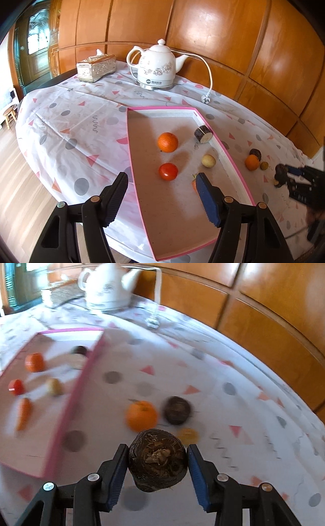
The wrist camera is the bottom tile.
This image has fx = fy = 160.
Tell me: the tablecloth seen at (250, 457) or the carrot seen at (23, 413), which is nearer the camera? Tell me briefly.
The carrot is in front.

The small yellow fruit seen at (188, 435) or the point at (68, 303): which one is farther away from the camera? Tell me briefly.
The point at (68, 303), it's more distant.

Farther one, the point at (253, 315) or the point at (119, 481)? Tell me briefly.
The point at (253, 315) is deeper.

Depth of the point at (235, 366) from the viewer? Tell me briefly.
I'd say 13 in.

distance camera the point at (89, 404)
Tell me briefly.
I'd estimate 8 in.

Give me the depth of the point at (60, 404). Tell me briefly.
Around 8 in.

